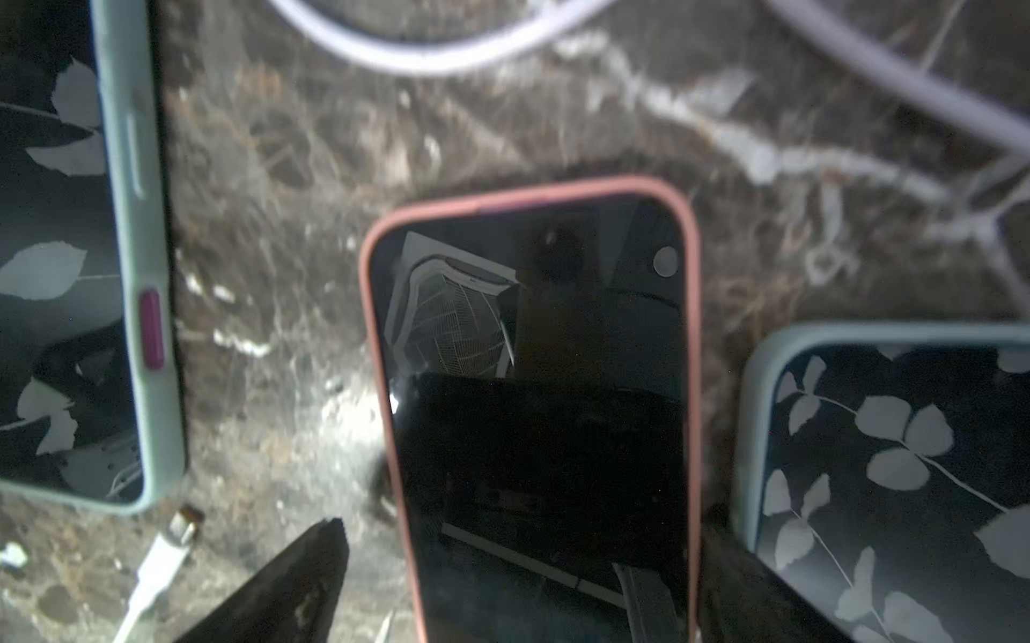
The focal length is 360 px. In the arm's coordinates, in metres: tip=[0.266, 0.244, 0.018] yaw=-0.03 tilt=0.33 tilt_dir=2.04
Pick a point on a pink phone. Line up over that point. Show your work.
Pink phone: at (531, 296)
Spot straight below the gripper: (511, 535)
Offset right in the picture ≈ 0.004 m
Offset up in the picture ≈ 0.059 m
Picture right, in the arm's axes = (cos(yaw), sin(yaw)) = (cos(-0.03), sin(-0.03)) = (1.000, -0.030)
Picture up, in the arm's axes = (-sin(yaw), cos(yaw)) = (0.030, 1.000)
Move = offset right × picture right + offset up × picture up = 0.004 × (1.000, -0.030) + 0.059 × (0.030, 1.000) = (0.006, 0.059) m
Goal = tip + move = (0.266, 0.244) + (0.006, 0.059) = (0.272, 0.303) m
Length of the move = √(0.006² + 0.059²) = 0.059 m
Lined up before moving (within 0.02 m)? 0.059 ≥ 0.02, so no
